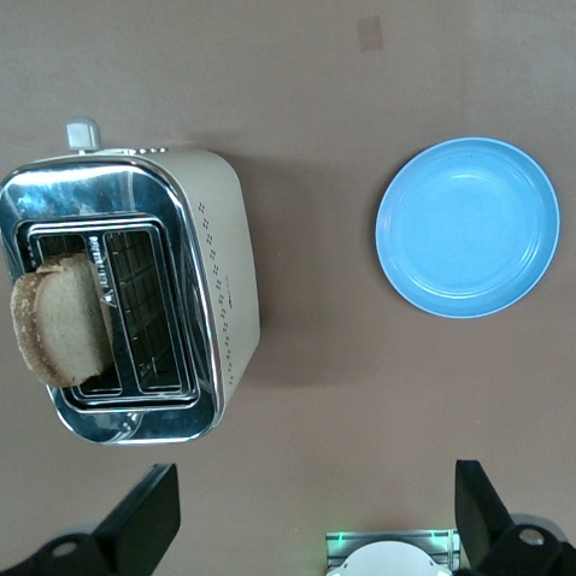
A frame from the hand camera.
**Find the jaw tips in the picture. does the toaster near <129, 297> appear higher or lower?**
higher

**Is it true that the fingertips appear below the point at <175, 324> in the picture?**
yes

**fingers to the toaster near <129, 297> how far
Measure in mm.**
286

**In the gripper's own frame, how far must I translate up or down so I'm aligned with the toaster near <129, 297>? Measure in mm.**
up: 40

